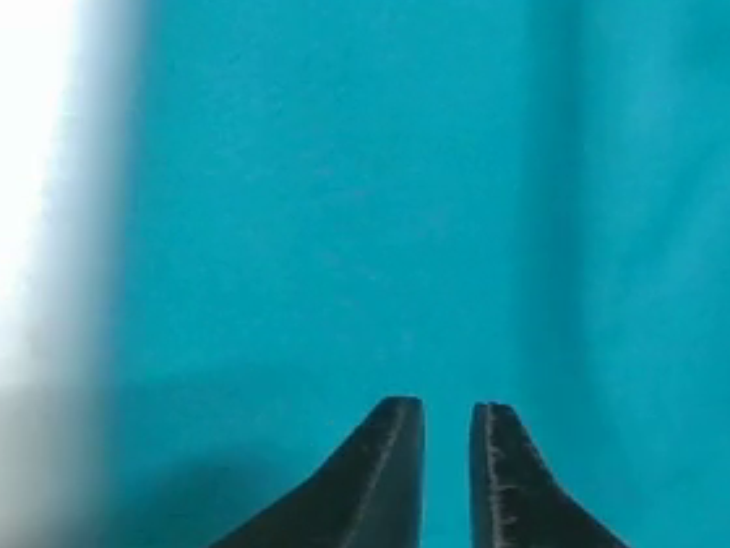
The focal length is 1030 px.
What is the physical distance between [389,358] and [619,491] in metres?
0.089

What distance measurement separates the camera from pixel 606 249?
0.825 feet

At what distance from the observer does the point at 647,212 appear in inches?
10.22

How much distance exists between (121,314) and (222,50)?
0.049 metres

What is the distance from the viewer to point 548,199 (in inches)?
9.34

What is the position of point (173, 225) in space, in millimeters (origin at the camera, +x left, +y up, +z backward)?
(33, 8, -183)

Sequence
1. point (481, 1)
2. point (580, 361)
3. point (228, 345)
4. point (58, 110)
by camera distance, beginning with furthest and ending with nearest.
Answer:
point (580, 361) → point (481, 1) → point (228, 345) → point (58, 110)

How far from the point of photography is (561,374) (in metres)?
0.246

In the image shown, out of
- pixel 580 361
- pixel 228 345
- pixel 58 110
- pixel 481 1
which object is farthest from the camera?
pixel 580 361

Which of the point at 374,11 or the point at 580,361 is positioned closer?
the point at 374,11

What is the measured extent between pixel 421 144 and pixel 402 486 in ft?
0.321

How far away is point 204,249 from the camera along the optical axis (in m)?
0.187

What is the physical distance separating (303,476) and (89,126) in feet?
0.256

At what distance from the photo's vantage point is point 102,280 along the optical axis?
0.582ft

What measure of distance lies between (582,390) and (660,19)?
0.315 ft

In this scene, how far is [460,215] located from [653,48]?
7.5cm

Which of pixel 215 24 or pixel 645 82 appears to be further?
pixel 645 82

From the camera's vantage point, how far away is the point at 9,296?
0.553ft

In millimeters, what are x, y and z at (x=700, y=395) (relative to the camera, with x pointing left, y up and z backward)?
(-95, -34, -282)

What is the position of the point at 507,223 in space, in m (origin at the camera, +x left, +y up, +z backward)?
(-0.032, 0.011, -0.230)

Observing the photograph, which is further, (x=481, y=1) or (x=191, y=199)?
(x=481, y=1)

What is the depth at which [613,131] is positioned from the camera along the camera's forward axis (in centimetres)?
24.9

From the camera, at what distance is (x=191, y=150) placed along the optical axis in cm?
18.4
